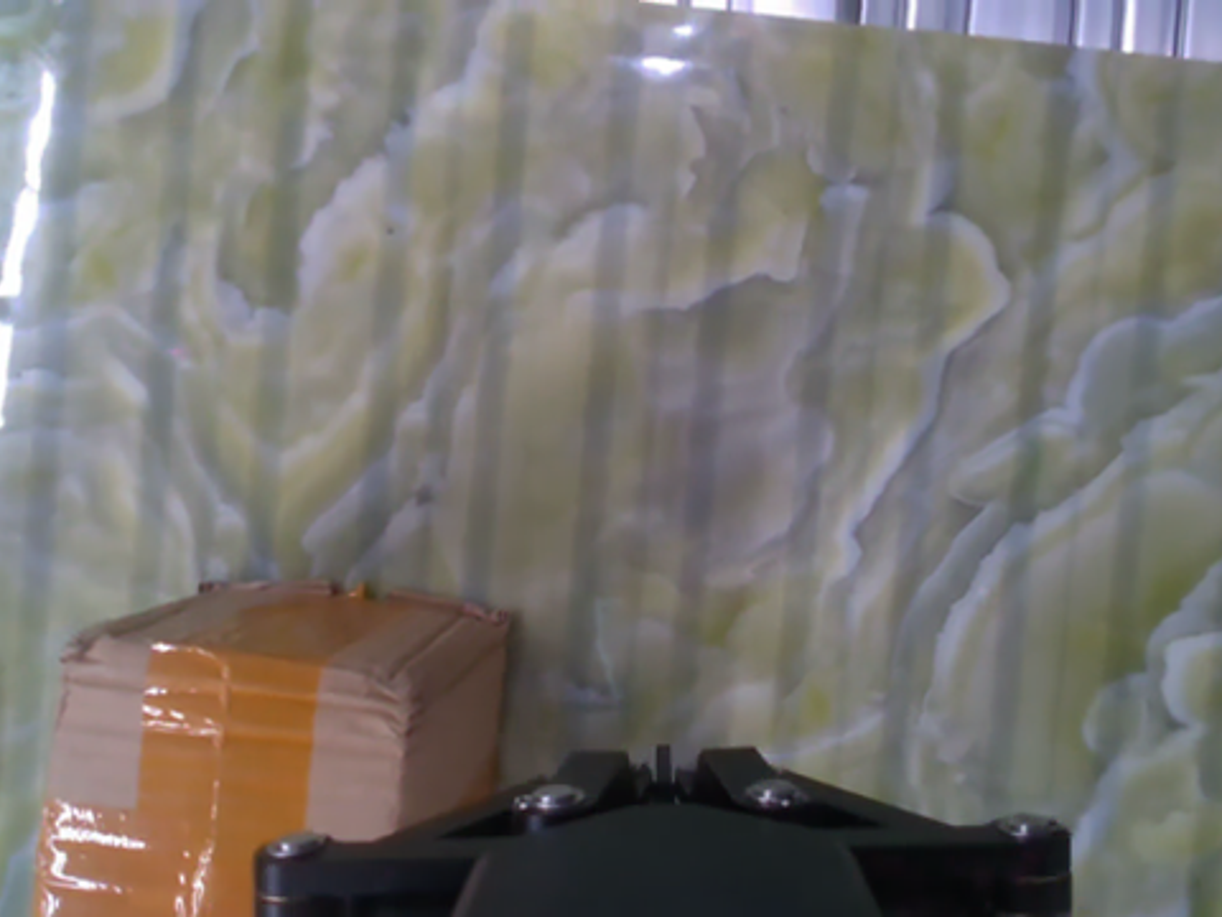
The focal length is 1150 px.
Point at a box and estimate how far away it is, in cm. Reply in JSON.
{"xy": [281, 709], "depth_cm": 30.3}
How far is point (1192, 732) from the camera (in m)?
0.422
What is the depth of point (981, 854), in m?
0.119
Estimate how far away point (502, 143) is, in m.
0.413
